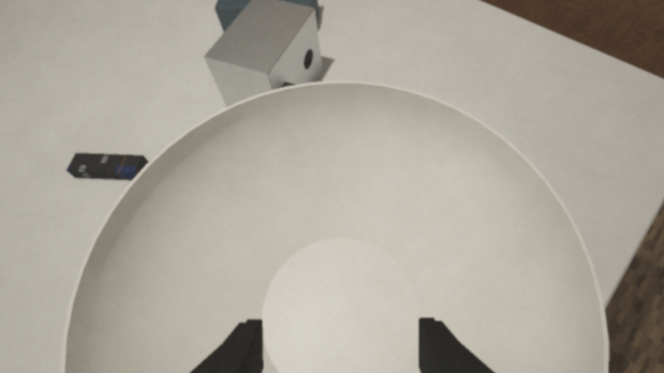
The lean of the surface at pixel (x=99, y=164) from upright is 90 degrees.
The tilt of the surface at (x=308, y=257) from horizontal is 0 degrees.
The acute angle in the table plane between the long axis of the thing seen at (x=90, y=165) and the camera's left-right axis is 5 degrees.
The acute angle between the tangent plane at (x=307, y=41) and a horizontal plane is 90 degrees.
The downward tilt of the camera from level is 60 degrees.
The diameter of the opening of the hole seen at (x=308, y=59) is 0.8 in.
